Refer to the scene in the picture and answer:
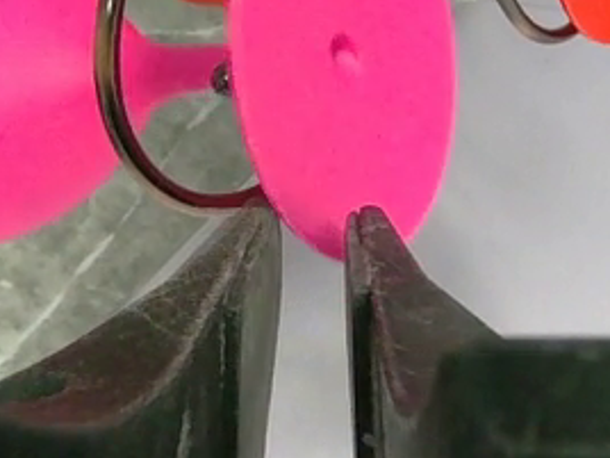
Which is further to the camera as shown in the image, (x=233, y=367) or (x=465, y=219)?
(x=465, y=219)

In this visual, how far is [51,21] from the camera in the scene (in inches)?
8.05

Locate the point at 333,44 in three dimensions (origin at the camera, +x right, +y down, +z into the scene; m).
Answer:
(0.005, -0.033, 0.156)

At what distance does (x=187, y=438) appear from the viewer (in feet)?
0.193

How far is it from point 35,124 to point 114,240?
351 millimetres

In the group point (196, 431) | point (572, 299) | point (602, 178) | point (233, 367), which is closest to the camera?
point (196, 431)

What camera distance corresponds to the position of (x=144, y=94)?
0.218 metres

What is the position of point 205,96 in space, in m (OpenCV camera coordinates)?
(-0.062, -0.084, 0.564)

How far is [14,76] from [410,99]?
90mm

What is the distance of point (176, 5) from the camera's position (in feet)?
1.731

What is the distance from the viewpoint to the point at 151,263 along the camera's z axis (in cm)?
57.4

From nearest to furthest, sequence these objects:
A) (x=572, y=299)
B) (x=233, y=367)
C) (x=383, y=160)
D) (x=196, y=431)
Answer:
(x=196, y=431), (x=233, y=367), (x=383, y=160), (x=572, y=299)

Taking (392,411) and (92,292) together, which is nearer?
(392,411)

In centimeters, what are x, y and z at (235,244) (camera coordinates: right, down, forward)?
(-0.9, 0.2, 12.0)

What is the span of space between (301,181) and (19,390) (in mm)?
113

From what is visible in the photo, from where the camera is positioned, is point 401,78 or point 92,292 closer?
point 401,78

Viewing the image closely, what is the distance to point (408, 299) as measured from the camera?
0.328ft

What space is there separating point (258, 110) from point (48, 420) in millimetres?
103

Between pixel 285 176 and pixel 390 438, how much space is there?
0.078m

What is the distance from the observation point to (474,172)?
0.592 m

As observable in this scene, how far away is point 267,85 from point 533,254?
41.1cm

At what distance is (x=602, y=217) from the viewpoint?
52.4cm

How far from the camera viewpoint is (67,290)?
0.536 m
